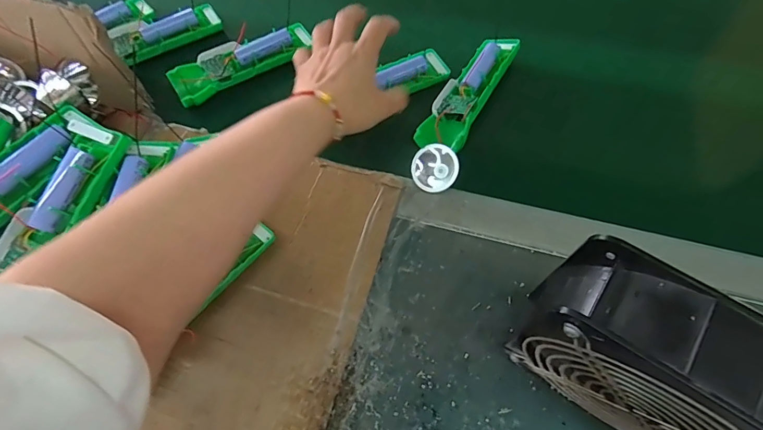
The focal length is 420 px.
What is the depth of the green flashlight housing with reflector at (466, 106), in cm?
42.7
